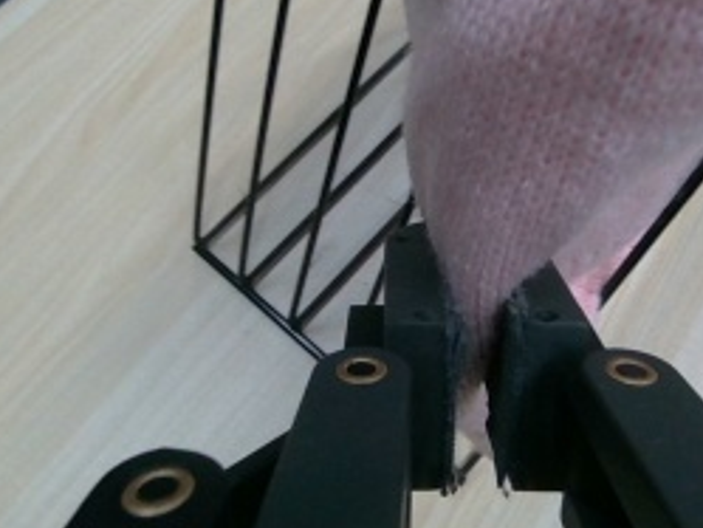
How far from the camera would you say the surface at <12, 69> is (millimetres)? Format: JSON
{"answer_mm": 360}
depth from camera for the surface at <311, 523>
Report lengths in millimetres. Format: JSON
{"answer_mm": 53}
Now determine: the surface at <289, 512> or the surface at <38, 9>, which is farther from the camera? Format: JSON
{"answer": "surface at <38, 9>"}
What's the distance between the surface at <289, 512> and the surface at <159, 139> (millimetres)? Format: JSON
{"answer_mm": 307}
Find the distance between the surface at <362, 297> and the camera. Report lengths in millimetres. Format: JSON
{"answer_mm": 285}
